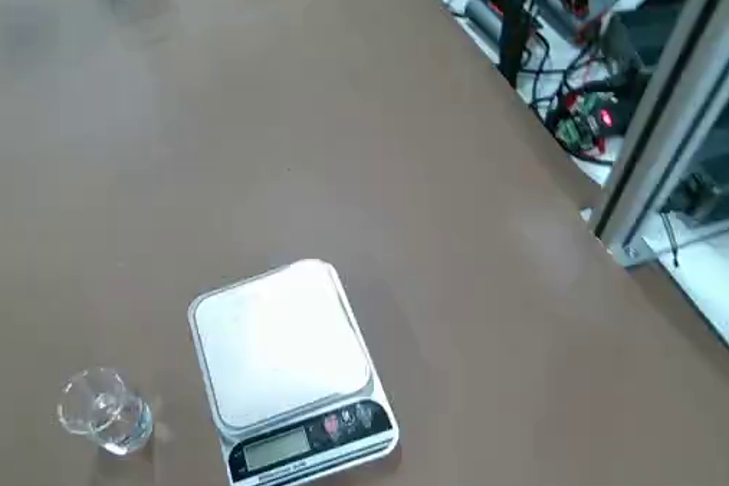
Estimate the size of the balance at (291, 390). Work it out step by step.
Real size ≈ 19.6 cm
Opposite edges: (253, 278), (321, 477)
Apparent size = √((321 − 253)² + (477 − 278)²) = 210 px
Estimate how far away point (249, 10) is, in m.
0.848
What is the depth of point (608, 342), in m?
0.502
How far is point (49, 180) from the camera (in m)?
0.708
